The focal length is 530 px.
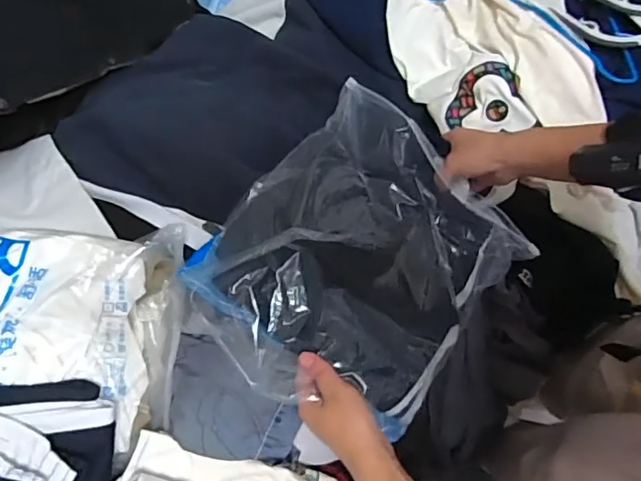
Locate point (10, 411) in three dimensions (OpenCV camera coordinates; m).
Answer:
(-0.301, 0.166, 0.519)

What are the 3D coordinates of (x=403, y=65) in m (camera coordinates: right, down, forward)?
(0.114, -0.238, 0.730)

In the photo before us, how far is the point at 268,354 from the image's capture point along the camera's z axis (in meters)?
0.527

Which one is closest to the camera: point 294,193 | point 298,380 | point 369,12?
point 298,380

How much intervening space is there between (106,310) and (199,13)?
431 millimetres

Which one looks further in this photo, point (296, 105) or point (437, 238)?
point (296, 105)

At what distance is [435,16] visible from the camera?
721 mm

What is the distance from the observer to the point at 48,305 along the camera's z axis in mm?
552

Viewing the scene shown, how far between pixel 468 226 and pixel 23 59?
0.554 meters

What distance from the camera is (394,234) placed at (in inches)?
23.22

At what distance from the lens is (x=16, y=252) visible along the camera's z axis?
0.555 meters

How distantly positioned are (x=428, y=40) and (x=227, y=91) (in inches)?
11.03

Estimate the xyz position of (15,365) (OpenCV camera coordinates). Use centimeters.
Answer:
(-30.5, 12.5, 53.4)

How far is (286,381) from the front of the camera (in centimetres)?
51.7

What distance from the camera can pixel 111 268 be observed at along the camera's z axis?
563 millimetres

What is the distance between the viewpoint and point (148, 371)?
23.37 inches

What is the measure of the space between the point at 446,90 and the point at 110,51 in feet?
1.427

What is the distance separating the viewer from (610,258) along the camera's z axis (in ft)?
2.218

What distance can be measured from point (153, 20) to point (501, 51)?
457 mm

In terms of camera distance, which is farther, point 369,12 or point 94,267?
point 369,12

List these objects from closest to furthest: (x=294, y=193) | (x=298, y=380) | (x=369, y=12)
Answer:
(x=298, y=380), (x=294, y=193), (x=369, y=12)

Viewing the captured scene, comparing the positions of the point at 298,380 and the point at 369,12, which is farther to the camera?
the point at 369,12

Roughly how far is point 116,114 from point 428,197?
38.4 cm
